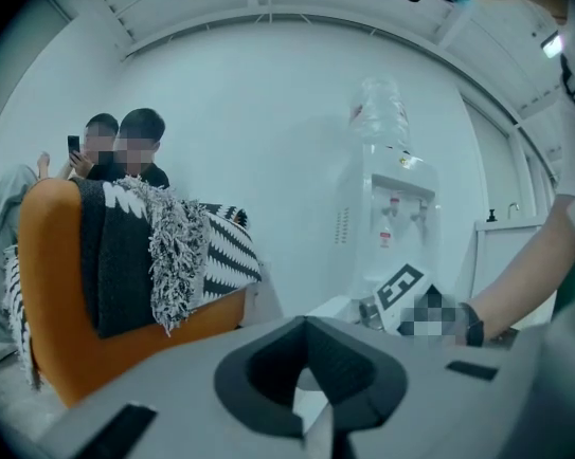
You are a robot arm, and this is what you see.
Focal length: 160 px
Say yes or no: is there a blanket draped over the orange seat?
Yes, there is.
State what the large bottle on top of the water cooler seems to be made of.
It seems to be made of clear plastic.
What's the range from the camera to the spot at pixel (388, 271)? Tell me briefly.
Estimated at 0.396 meters.
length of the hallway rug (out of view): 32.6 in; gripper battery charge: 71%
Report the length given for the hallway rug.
The hallway rug's length is given as 32.6 in.
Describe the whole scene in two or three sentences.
A wide-angle view shows a white-walled room with two people sitting at the left, behind an orange seat draped with black-and-white patterned blankets. A white water cooler with a clear bottle on top stands against the wall, and someone's arm reaches in from the right. Dark gripper jaws are in the foreground.
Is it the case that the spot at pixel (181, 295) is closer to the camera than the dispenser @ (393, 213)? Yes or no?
yes
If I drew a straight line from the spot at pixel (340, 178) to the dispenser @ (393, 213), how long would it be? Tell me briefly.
It comes to 0.323 meters.
